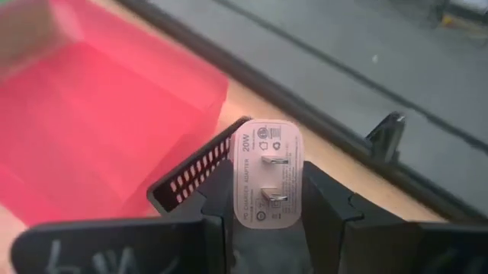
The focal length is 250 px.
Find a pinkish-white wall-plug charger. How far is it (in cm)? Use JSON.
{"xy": [267, 183], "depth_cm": 9.6}
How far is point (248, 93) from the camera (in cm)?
31.4
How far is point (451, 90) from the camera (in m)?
1.62
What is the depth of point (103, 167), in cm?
24.1
